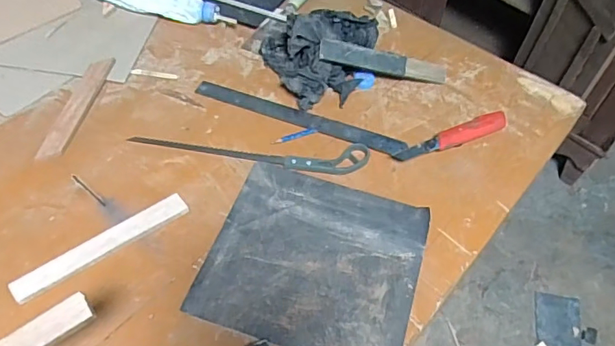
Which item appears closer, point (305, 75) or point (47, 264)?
point (47, 264)

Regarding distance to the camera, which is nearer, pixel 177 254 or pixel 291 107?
pixel 177 254

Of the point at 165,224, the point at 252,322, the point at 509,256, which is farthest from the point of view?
the point at 509,256

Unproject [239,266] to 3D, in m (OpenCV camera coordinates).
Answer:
(-0.079, 0.110, 0.582)

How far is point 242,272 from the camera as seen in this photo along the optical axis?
578 mm

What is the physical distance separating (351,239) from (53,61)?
20.98 inches

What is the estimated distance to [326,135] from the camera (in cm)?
70.4

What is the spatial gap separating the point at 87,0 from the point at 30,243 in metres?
0.465

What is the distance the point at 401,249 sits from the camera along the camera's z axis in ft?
1.980

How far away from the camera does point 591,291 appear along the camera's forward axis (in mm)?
1428

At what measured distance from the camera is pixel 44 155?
658mm

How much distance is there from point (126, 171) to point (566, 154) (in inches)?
54.06

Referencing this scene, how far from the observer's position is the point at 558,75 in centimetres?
130.3

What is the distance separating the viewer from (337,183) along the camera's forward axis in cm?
66.5

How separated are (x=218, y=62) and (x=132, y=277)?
14.79 inches

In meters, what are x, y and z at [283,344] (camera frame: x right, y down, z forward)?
(-0.025, 0.184, 0.531)

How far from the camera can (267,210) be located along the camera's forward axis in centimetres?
63.1

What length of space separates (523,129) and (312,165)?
1.054 feet

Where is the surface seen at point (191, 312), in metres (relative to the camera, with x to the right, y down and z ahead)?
(-0.128, 0.155, 0.549)

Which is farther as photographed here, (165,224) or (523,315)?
(523,315)

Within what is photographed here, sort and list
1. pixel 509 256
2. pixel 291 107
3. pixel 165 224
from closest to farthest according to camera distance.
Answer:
pixel 165 224 → pixel 291 107 → pixel 509 256

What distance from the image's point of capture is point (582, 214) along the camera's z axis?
1599mm

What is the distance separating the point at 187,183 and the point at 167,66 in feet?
0.756
